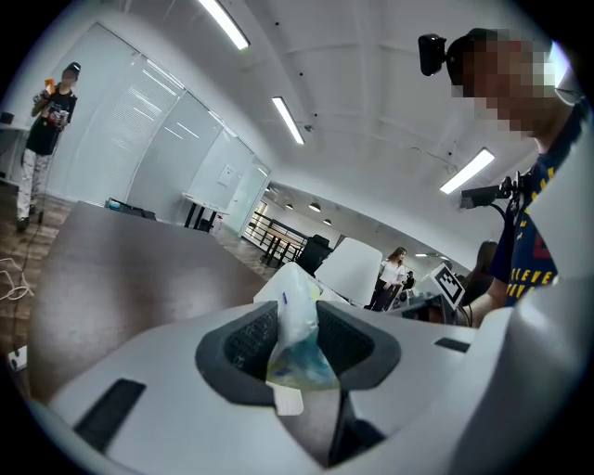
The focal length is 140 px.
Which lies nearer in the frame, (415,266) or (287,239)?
(287,239)

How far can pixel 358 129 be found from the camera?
2.58m

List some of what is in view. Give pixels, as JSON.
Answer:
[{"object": "packet", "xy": [295, 345]}]

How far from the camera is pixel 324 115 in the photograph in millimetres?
2628

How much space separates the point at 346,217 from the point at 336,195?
2.44m

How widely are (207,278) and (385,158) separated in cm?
420.6

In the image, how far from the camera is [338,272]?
0.40 m

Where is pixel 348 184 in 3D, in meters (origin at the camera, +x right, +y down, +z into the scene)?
(1.396, -1.370, 3.504)

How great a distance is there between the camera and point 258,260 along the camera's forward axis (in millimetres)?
3118

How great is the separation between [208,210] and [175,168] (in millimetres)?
1130

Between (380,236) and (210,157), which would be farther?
(380,236)

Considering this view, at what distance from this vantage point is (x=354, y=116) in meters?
2.29

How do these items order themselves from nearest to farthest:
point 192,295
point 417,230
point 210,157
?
point 192,295, point 210,157, point 417,230

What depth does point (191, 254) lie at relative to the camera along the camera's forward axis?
0.54 m

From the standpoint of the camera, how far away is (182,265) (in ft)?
1.42

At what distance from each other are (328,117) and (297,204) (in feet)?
11.57

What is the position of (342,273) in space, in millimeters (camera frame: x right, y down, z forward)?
(135, 114, 397)

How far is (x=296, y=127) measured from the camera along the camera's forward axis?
2.33m
